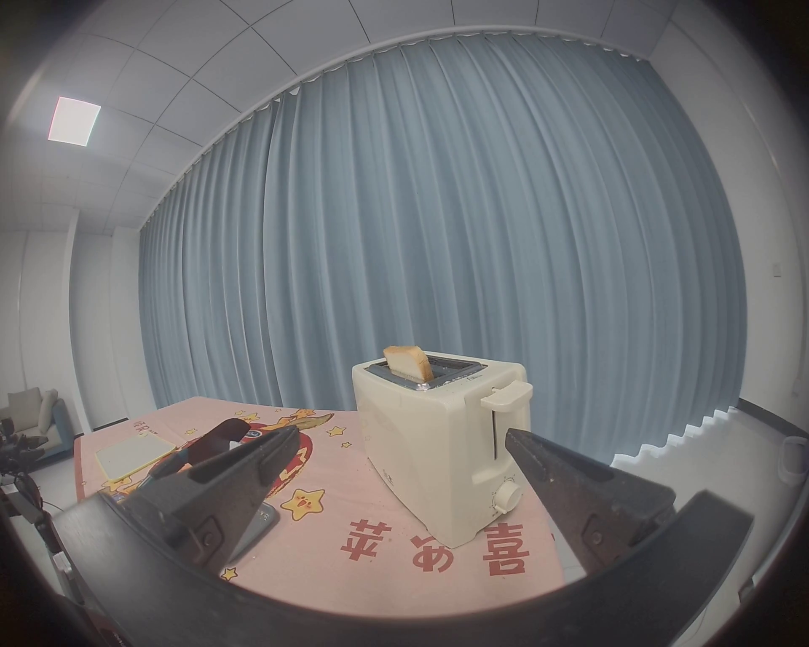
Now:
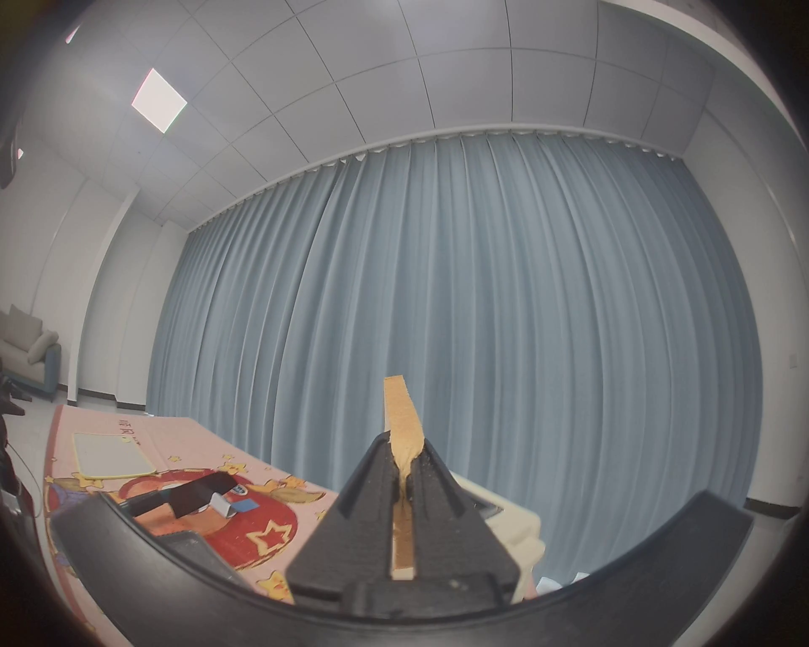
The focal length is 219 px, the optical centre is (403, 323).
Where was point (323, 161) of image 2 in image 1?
[256, 107]
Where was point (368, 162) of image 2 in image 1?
[304, 94]
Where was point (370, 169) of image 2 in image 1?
[308, 101]
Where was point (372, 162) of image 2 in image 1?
[308, 93]
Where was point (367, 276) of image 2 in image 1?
[327, 208]
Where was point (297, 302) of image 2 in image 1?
[265, 254]
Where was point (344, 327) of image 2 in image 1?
[318, 264]
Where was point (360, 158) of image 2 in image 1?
[295, 92]
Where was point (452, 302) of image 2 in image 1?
[418, 214]
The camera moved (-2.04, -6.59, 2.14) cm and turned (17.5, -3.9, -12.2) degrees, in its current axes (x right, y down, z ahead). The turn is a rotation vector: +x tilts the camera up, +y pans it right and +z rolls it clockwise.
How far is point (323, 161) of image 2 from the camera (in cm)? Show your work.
In image 1: (256, 107)
Lens distortion: too large to triangulate
Depth by eye ≈ 170.1 cm
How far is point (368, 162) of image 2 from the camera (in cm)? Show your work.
In image 1: (304, 94)
Lens distortion: too large to triangulate
Depth by eye ≈ 153.5 cm
